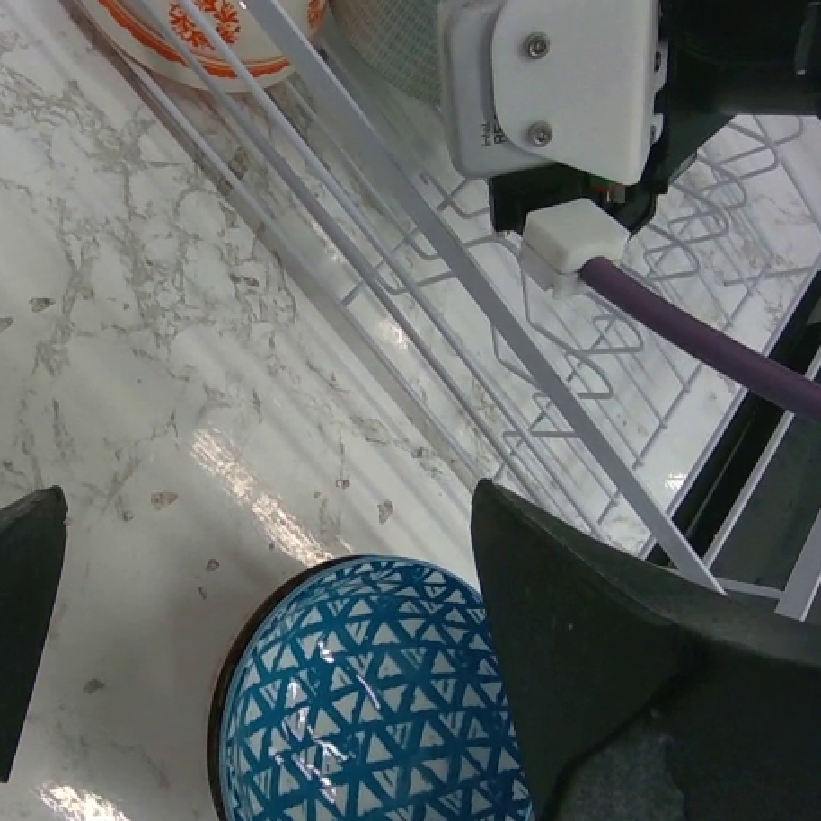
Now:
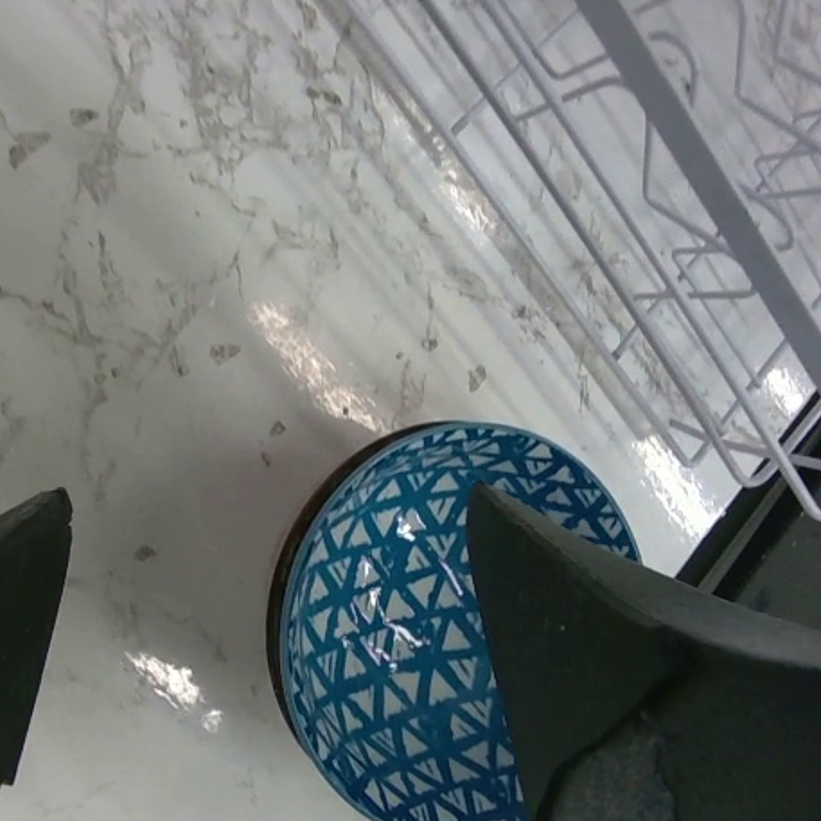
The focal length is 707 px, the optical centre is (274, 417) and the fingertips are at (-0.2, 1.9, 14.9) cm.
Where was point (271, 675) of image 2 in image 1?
[212, 794]
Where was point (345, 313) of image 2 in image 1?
[268, 460]
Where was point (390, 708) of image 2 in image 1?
out of view
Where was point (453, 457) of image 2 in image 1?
[364, 585]
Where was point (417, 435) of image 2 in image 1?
[331, 570]
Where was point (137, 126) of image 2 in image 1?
[87, 310]
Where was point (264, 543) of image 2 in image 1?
[203, 671]
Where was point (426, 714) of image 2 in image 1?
out of view
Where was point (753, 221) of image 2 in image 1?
[569, 388]
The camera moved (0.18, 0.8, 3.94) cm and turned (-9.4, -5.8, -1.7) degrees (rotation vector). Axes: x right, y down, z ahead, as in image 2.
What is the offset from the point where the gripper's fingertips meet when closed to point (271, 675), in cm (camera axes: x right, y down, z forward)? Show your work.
In image 1: (212, 794)
Lens distortion: small, but there's too little parallax to triangulate reliably
Depth by eye ≈ 19.5 cm
Right of the camera = (x − centre x) × depth / focal length = (271 − 274) × 19.5 / 707 = -0.1 cm
Down from the camera = (y − centre y) × depth / focal length = (675 − 417) × 19.5 / 707 = 7.1 cm
From the fingertips = (right, down, depth) − fingertips = (-0.1, 7.1, 19.5) − (-0.2, 1.9, 14.9) = (0.1, 5.2, 4.6) cm
Would closing now pinch that exact spot? no
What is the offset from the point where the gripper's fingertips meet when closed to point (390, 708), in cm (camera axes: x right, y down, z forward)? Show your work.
In image 1: out of view, so can't triangulate
Depth by eye ≈ 23.2 cm
Right of the camera ≈ 3.8 cm
Down from the camera ≈ 9.7 cm
From the fingertips = (right, down, depth) − fingertips = (3.8, 9.7, 23.2) − (-0.2, 1.9, 14.9) = (4.0, 7.8, 8.3) cm
Would closing now pinch that exact spot? no
